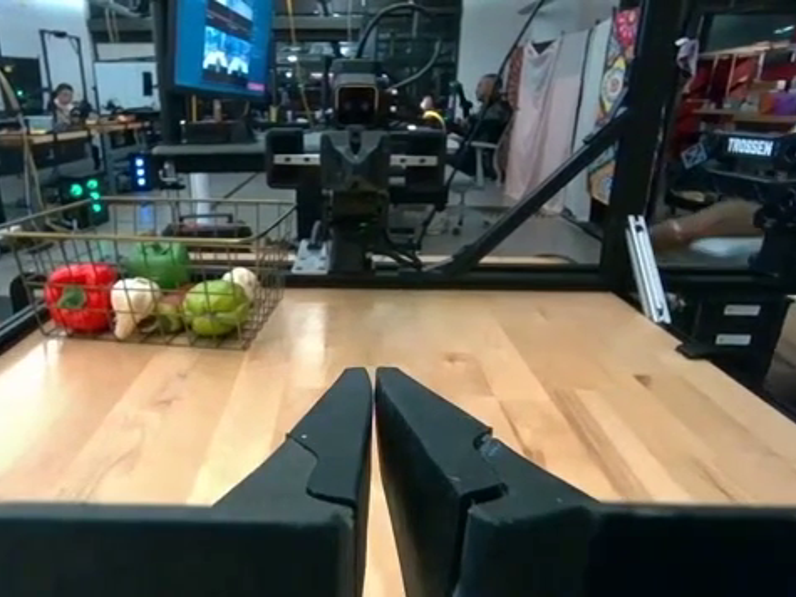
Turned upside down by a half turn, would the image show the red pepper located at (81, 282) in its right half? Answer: yes
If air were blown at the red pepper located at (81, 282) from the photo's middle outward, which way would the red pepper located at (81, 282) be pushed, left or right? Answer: left
